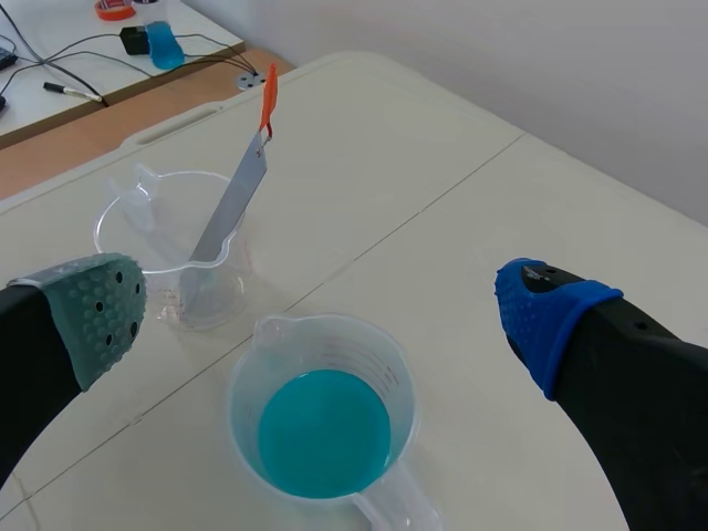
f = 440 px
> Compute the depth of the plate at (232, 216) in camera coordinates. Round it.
11 in.
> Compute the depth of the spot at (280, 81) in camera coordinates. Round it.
21 in.
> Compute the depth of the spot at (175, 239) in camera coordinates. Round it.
13 in.
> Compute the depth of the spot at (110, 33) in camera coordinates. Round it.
39 in.
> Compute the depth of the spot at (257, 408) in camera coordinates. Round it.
10 in.
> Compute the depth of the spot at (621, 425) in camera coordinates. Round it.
3 in.
